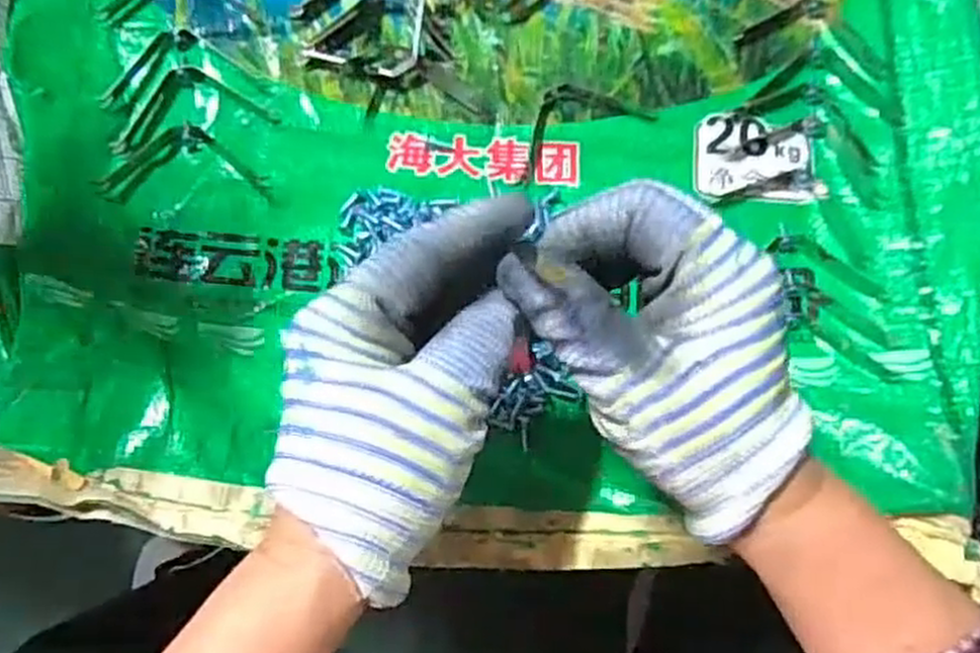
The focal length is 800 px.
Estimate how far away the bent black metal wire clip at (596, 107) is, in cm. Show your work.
Edges: (523, 181), (654, 115)
Real size ≈ 7.2 cm
Size in the image = sqrt((654 - 523)^2 + (181 - 115)^2) = 147 px
Distance from the camera = focal length * real size / size in the image = 800 * 7.2 / 147 = 39.2 cm
